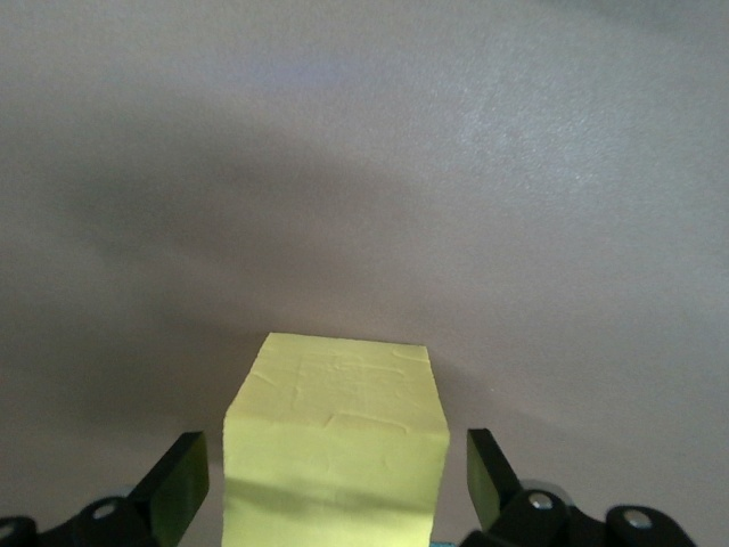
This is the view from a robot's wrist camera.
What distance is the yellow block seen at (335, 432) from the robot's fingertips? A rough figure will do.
roughly 2 in
